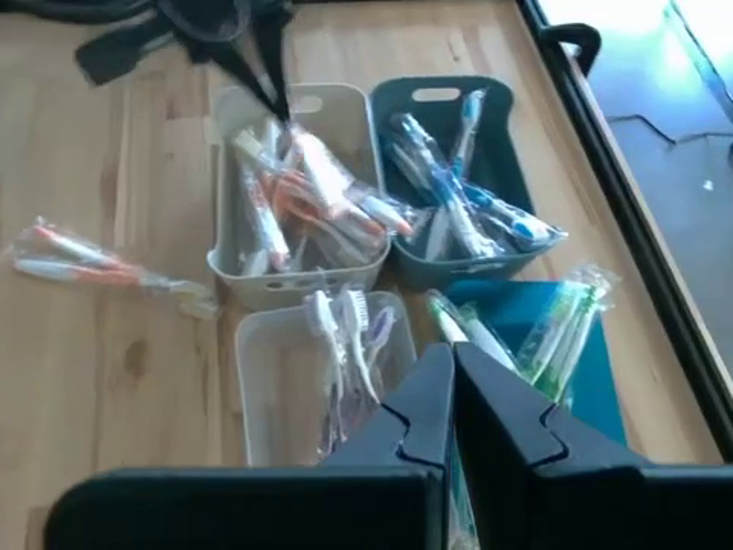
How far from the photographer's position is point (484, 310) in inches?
15.68

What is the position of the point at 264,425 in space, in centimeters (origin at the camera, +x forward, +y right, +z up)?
(39.4, -7.8, -11.7)

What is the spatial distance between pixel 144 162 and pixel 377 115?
238 mm

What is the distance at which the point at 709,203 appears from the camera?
5.094 feet

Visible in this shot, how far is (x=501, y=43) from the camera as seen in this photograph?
62.0cm

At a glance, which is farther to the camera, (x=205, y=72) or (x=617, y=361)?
(x=205, y=72)

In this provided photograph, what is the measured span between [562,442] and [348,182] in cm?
37.4

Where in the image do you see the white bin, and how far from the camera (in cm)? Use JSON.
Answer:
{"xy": [292, 199], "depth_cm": 43.7}

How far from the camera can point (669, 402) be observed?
1.346ft

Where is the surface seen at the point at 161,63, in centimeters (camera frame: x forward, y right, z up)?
(57.7, -23.0, 23.9)

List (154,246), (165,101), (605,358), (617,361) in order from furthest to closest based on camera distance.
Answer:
(165,101), (154,246), (617,361), (605,358)

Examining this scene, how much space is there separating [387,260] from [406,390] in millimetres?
353

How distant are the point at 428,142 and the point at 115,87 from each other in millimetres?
349

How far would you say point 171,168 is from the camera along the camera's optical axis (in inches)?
20.08

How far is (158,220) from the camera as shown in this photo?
1.577 ft

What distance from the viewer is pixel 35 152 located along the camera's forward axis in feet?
1.68

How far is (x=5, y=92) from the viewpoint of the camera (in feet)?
1.79

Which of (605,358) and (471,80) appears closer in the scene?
(605,358)
